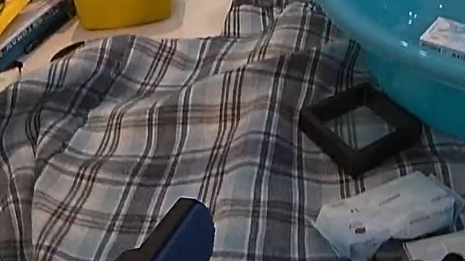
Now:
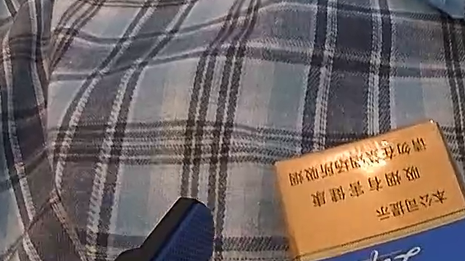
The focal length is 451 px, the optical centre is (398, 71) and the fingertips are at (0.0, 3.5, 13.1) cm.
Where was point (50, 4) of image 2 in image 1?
[28, 211]
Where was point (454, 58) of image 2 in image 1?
out of view
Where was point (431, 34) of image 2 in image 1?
out of view
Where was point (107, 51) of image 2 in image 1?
out of view
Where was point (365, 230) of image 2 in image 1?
out of view
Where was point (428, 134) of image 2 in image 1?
out of view
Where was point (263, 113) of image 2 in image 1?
out of view
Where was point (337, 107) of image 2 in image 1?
out of view
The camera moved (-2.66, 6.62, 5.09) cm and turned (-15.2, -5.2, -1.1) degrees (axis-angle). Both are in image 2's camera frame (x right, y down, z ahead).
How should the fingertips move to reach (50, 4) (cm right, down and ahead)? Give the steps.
Same point in image 1: (28, 211)
Lens distortion: too large to triangulate
Depth by eye ≈ 20.5 cm
Right of the camera ≈ -20.6 cm
Down from the camera ≈ -4.0 cm
From the fingertips = (right, down, depth) - fingertips = (-20.6, -4.0, 20.5) - (0.0, 3.5, 13.1) = (-20.6, -7.5, 7.4) cm
Is that point where the fingertips would close? no
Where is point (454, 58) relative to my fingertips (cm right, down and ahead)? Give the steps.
Same point in image 1: out of view, so can't triangulate
Depth by eye ≈ 20.1 cm
Right of the camera = (x - centre x) × depth / focal length = (454 - 398) × 20.1 / 451 = 2.5 cm
Down from the camera = (y - centre y) × depth / focal length = (58 - 71) × 20.1 / 451 = -0.6 cm
From the fingertips = (right, down, depth) - fingertips = (2.5, -0.6, 20.1) - (0.0, 3.5, 13.1) = (2.5, -4.1, 7.0) cm
Is that point where the fingertips would close? no
